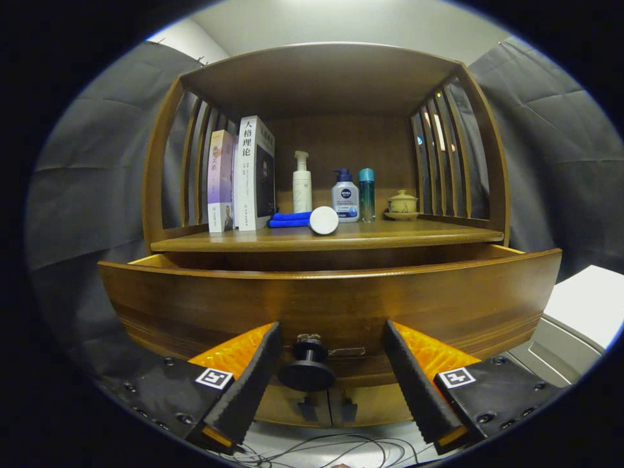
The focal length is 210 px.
distance camera to pixel (173, 302):
150 mm.
pixel (445, 275) compared to pixel (325, 233), nearer:
Pixel (445, 275).
lens-to-pixel (472, 339) distance:
131 mm.
viewer distance to pixel (205, 123):
389 mm.
closest between pixel (225, 145) and pixel (431, 358):
Pixel (431, 358).
